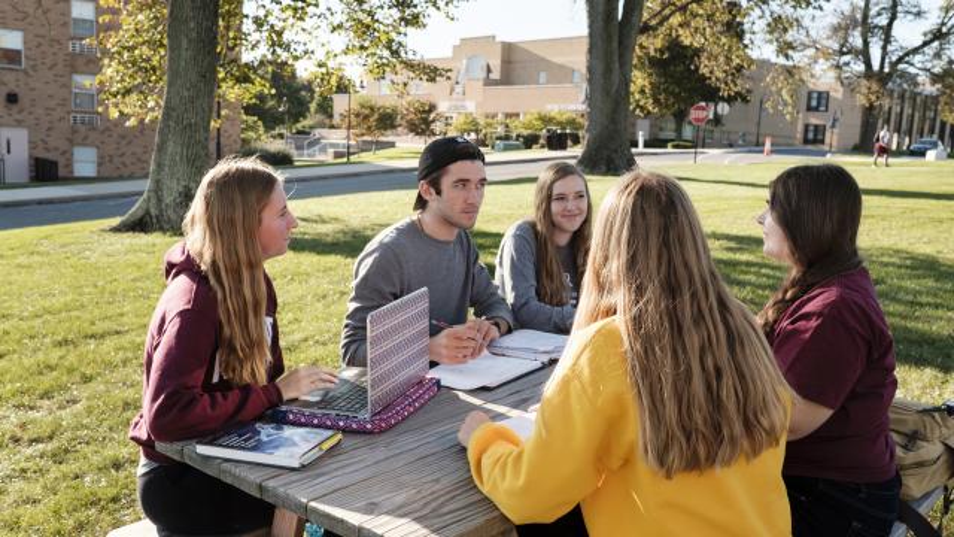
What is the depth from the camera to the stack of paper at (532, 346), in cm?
357.8
